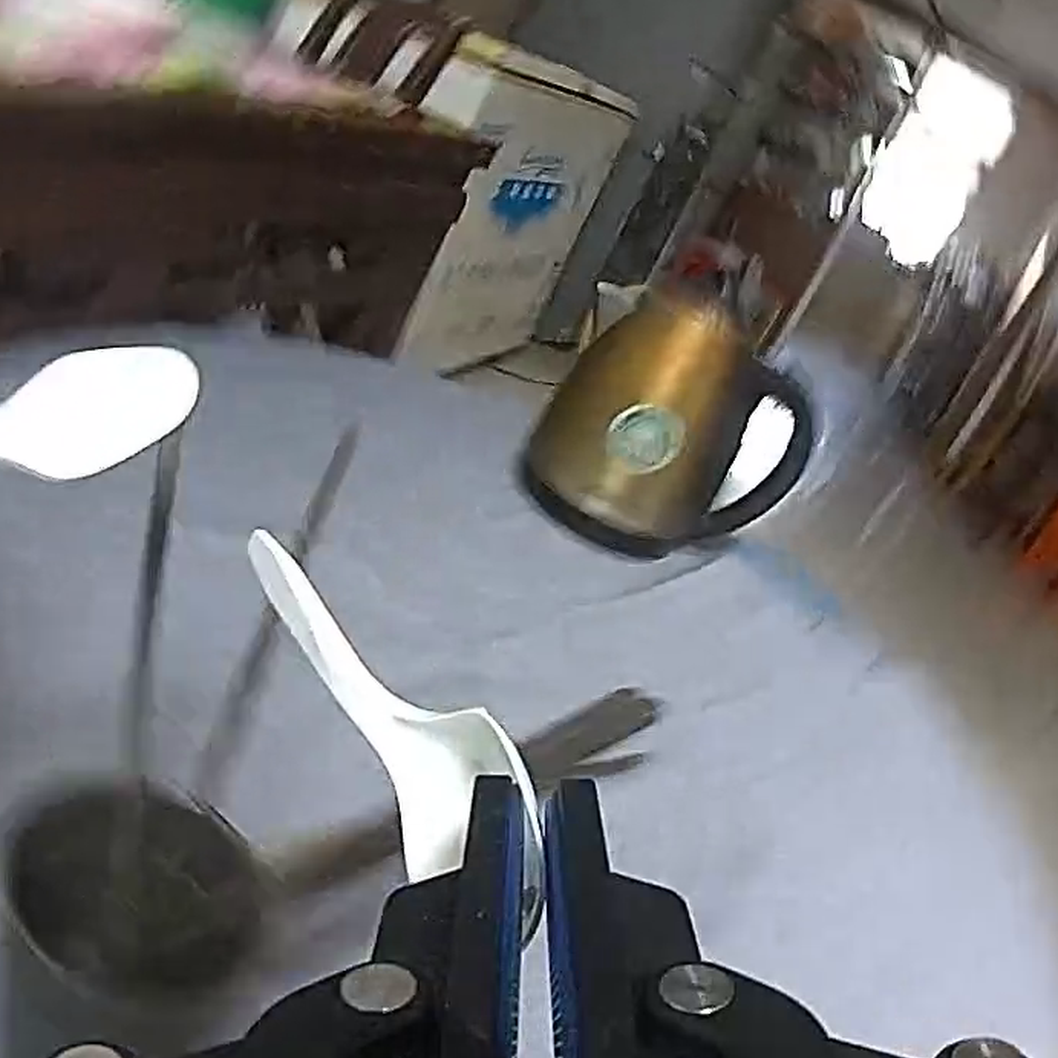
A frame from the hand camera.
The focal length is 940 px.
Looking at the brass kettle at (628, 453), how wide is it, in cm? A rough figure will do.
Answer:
21 cm wide.
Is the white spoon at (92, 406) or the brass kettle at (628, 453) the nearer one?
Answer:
Pretty sure it's the white spoon.
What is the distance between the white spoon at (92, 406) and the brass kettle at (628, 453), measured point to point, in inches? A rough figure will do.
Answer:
That's roughly 23 in.
